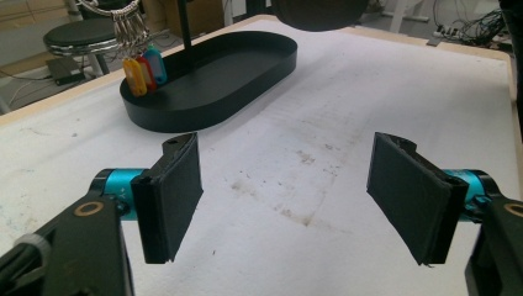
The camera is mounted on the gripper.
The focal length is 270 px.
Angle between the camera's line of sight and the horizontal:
40°
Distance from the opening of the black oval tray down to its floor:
2.9 cm
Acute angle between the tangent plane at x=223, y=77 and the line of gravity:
90°
